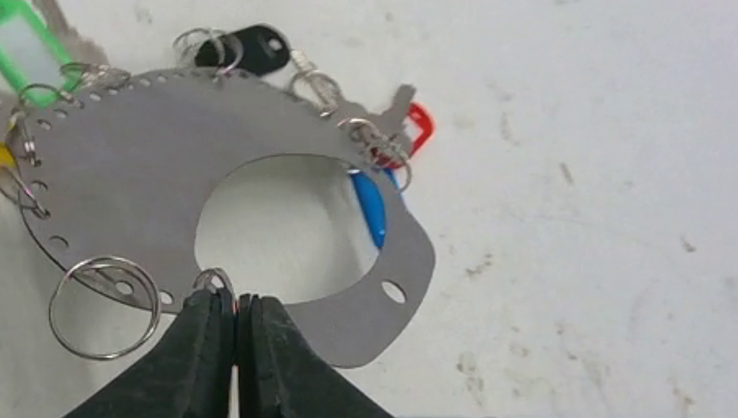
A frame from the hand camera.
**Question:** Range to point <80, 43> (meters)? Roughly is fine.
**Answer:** approx. 0.25 m

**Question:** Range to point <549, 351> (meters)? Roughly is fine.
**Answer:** approx. 0.33 m

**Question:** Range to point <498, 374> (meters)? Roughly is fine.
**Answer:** approx. 0.31 m

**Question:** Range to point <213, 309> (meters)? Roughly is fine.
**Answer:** approx. 0.13 m

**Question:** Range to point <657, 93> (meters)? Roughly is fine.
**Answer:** approx. 0.48 m

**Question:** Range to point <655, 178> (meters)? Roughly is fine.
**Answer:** approx. 0.44 m

